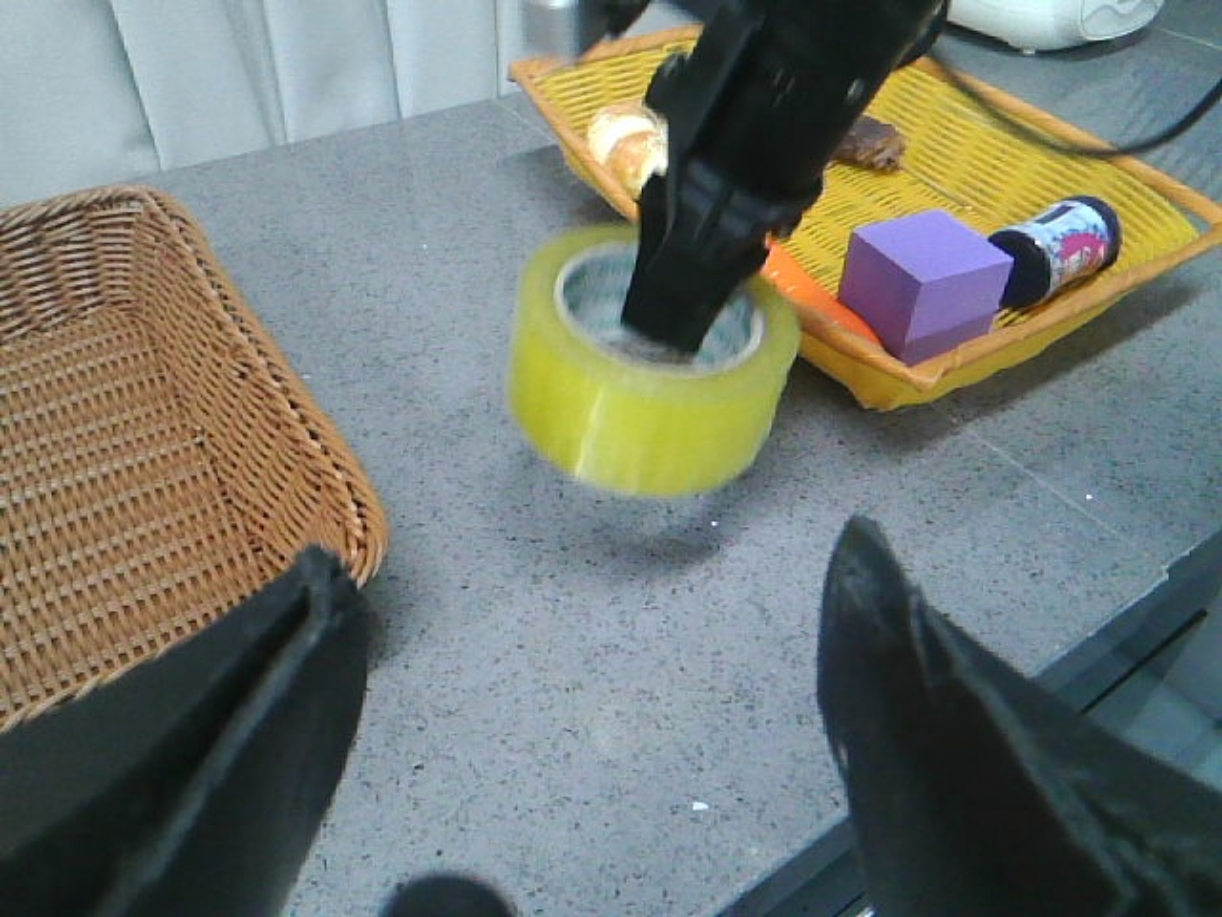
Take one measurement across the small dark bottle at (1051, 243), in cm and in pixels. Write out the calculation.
True size ≈ 4.2 cm
Edge pixels: (1038, 216), (1069, 281)
Apparent size = √((1069 - 1038)² + (281 - 216)²) = 72 px
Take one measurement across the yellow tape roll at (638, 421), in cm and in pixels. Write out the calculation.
True size ≈ 10.2 cm
Edge pixels: (516, 323), (775, 411)
Apparent size = √((775 - 516)² + (411 - 323)²) = 274 px
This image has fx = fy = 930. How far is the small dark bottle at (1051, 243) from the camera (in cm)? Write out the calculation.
Distance from the camera = focal length × true size / apparent size = 930 × 4.2 / 72 = 54.2 cm
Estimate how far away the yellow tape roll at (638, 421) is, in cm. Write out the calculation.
Distance from the camera = focal length × true size / apparent size = 930 × 10.2 / 274 = 34.6 cm
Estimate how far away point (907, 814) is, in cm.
9.0
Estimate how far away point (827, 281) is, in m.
0.58
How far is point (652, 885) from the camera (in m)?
0.31
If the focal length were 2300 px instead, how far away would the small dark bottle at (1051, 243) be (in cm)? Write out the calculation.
Distance from the camera = focal length × true size / apparent size = 2300 × 4.2 / 72 = 134.2 cm
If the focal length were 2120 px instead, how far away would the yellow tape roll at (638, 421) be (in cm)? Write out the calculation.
Distance from the camera = focal length × true size / apparent size = 2120 × 10.2 / 274 = 78.9 cm
